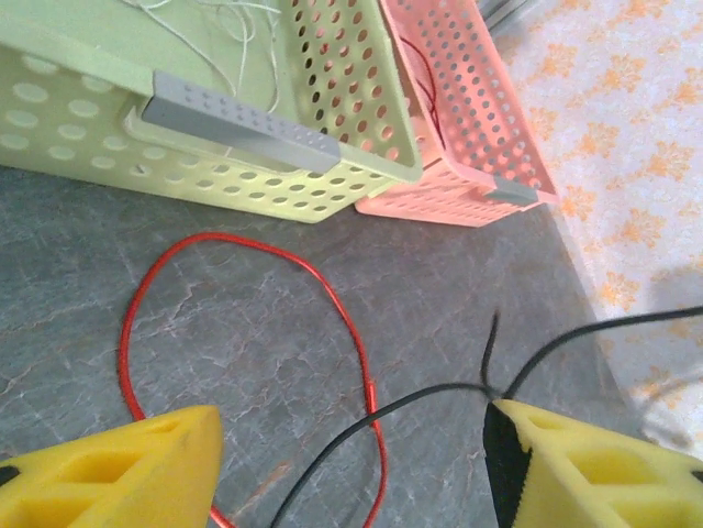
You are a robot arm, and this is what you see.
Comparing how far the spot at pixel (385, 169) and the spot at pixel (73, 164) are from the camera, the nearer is the spot at pixel (73, 164).
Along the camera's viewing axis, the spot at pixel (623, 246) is 61.8 cm out.
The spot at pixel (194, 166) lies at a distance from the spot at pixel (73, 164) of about 4.7 cm.
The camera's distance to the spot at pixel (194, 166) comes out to 18.9 cm.
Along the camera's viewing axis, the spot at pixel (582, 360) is 52.1 cm out.
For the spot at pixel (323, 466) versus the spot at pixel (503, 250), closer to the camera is the spot at pixel (323, 466).
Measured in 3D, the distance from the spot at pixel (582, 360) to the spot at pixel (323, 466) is 42.4 cm.
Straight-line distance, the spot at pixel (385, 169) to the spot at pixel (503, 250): 31.4 cm.
